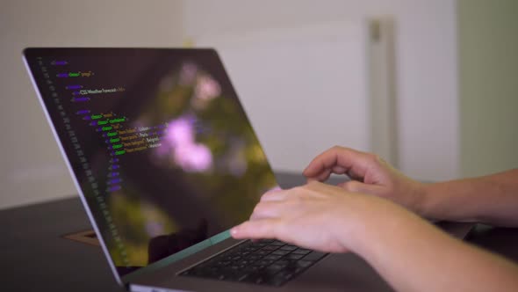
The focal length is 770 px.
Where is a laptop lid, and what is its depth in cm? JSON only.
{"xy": [152, 147], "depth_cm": 83.9}
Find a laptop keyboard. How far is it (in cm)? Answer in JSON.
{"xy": [257, 262], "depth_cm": 77.3}
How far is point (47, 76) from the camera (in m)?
0.78
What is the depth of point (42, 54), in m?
0.79
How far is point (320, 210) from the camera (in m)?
0.74
